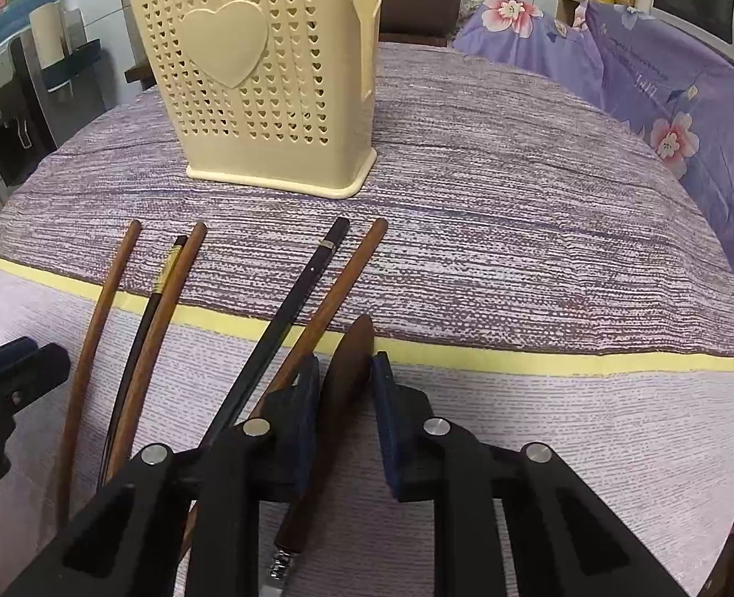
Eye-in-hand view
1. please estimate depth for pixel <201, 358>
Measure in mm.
about 132 mm
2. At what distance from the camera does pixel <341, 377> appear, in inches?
about 4.7 in
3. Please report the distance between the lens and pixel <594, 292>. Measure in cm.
about 15.4 cm
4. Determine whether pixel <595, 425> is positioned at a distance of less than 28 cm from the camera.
yes
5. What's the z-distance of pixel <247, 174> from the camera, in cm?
about 19.8 cm
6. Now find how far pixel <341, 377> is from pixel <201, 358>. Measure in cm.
about 6.3 cm
